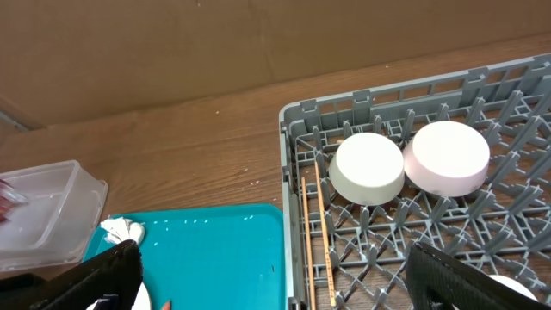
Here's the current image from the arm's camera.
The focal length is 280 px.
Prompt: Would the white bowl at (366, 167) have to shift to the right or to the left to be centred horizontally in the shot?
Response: left

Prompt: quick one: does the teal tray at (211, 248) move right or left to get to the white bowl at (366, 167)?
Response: right

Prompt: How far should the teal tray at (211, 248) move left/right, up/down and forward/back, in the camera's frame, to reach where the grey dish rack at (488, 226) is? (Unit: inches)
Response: right 16.6 / up 2.6 / back 4.2

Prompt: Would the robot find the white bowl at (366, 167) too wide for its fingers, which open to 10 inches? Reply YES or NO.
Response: NO

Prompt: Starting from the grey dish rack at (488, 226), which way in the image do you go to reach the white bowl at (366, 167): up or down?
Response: up

